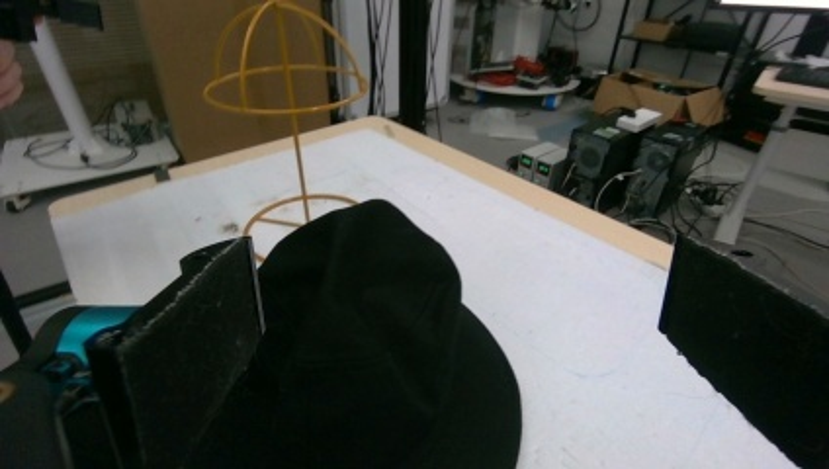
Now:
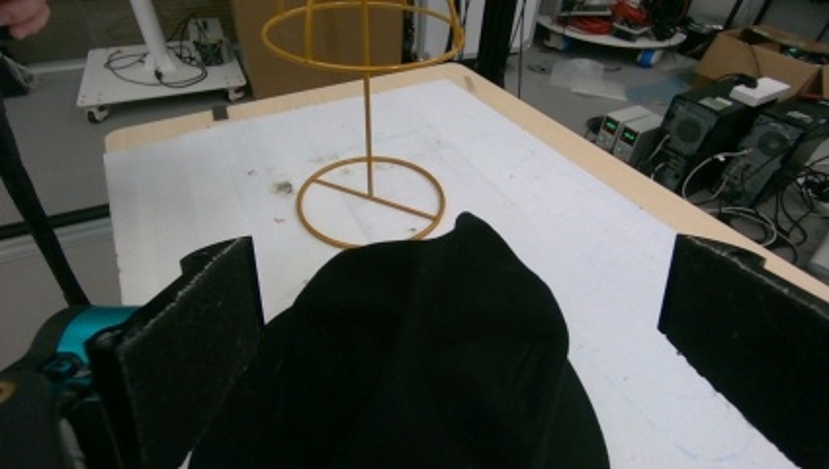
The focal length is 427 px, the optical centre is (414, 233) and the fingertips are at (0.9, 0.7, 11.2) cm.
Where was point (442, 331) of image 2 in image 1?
[362, 273]
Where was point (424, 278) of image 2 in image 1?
[341, 233]
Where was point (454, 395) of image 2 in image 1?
[375, 316]
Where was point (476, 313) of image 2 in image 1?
[386, 262]
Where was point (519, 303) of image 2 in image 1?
[418, 254]
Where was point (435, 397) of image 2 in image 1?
[359, 313]
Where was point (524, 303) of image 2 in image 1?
[423, 254]
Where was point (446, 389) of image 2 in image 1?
[369, 312]
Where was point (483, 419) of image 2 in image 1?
[398, 330]
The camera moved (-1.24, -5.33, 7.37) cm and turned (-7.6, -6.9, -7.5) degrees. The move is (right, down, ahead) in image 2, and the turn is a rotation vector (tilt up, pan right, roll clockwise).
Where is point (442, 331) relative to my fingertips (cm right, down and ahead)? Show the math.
Same point in image 1: (362, 273)
Lens distortion: small
With the camera's turn undone = (362, 273) rotated by (7.6, 6.9, 7.5) degrees = (413, 213)
Disparity in y = 213 − 331 = -118 px
Pixels from centre = 213 − 233 = -20 px
Depth = (focal length × move down − pixels from centre × move ahead) / disparity = (427 × (-5.33) − (-20) × 7.37) / (-118) = (-2275.91 − (-147.4)) / (-118) = -2128.51 / (-118) = 18.0 cm
Right of the camera = (x − centre x) × depth / focal length = (442 − 414) × 18.0 / 427 = 1.2 cm
Down from the camera = (y − centre y) × depth / focal length = (331 − 233) × 18.0 / 427 = 4.1 cm
From the fingertips = (right, down, depth) − fingertips = (1.2, 4.1, 18.0) − (0.9, 0.7, 11.2) = (0.3, 3.4, 6.8) cm
Between the fingers? no
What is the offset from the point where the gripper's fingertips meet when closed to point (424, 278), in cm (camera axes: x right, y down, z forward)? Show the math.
Same point in image 1: (341, 233)
Lens distortion: small
With the camera's turn undone = (341, 233) rotated by (7.6, 6.9, 7.5) degrees = (397, 170)
Disparity in y = 170 − 278 = -108 px
Pixels from centre = 170 − 233 = -63 px
Depth = (focal length × move down − pixels from centre × move ahead) / disparity = (427 × (-5.33) − (-63) × 7.37) / (-108) = (-2275.91 − (-464.31)) / (-108) = -1811.6 / (-108) = 16.8 cm
Right of the camera = (x − centre x) × depth / focal length = (424 − 414) × 16.8 / 427 = 0.4 cm
Down from the camera = (y − centre y) × depth / focal length = (278 − 233) × 16.8 / 427 = 1.8 cm
From the fingertips = (right, down, depth) − fingertips = (0.4, 1.8, 16.8) − (0.9, 0.7, 11.2) = (-0.5, 1.1, 5.6) cm
Between the fingers? no
